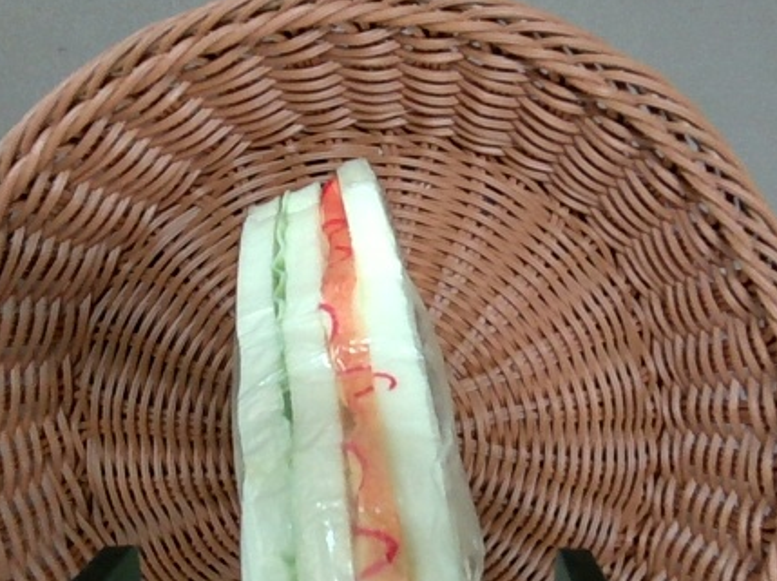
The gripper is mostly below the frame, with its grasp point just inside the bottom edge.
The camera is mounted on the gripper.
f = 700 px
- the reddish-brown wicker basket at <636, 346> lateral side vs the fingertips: right
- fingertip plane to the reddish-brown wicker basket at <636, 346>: 0.103 m
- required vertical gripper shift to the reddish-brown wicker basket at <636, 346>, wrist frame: up: 0.031 m
